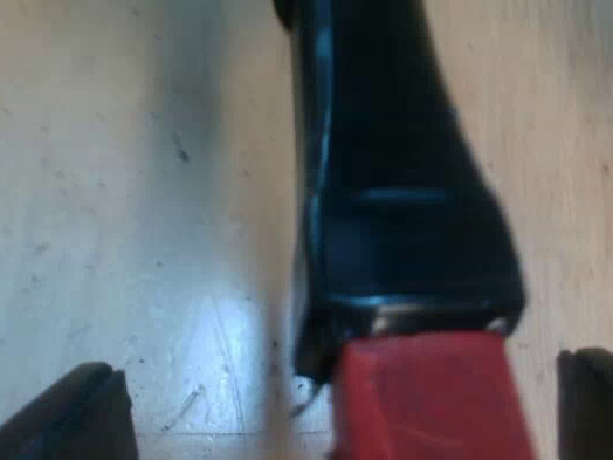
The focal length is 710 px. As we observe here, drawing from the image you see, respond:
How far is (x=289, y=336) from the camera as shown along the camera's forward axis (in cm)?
23.5

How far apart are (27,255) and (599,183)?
20.3 centimetres

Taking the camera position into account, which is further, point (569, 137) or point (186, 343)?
point (569, 137)

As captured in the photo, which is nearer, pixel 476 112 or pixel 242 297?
pixel 242 297

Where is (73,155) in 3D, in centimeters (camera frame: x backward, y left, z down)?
(-24.9, 8.1, -2.6)

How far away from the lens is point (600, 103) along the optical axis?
0.896ft

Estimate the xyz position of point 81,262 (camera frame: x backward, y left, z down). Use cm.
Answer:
(-23.8, 7.4, 1.1)

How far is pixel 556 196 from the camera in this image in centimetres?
25.9

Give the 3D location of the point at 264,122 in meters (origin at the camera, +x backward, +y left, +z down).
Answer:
(-0.259, 0.015, -0.039)

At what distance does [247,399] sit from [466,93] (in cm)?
13.9

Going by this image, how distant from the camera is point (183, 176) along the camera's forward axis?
250 millimetres

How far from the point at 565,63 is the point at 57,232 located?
199 millimetres

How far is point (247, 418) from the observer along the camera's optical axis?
0.226 meters

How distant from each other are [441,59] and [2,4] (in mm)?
164

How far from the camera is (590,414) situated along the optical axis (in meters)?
0.105

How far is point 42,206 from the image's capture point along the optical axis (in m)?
0.243

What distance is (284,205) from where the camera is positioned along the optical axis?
0.821ft

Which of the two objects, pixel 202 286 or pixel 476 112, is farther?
pixel 476 112

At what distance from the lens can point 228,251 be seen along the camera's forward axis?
243 mm

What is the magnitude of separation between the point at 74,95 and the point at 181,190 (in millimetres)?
52

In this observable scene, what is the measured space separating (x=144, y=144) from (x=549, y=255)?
149 mm
